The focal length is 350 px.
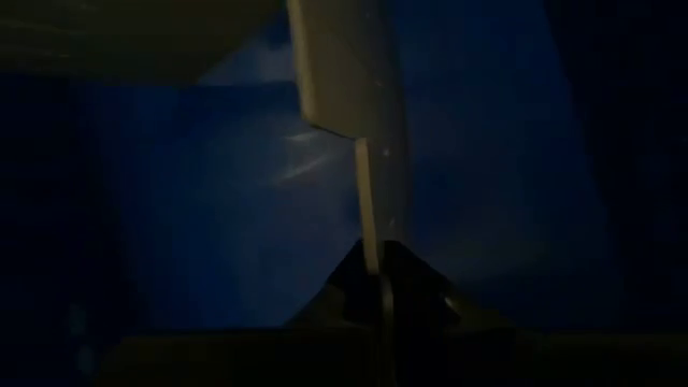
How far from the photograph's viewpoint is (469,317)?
6.0 centimetres

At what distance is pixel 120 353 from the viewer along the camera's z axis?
3.5 cm

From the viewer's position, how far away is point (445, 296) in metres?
0.067

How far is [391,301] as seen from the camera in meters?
0.084

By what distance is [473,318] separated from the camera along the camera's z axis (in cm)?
6.0

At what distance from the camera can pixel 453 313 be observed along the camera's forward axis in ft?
0.201

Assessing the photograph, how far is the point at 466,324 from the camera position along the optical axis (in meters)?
0.057

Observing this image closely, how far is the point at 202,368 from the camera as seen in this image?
3.4 cm

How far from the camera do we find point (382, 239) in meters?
0.096
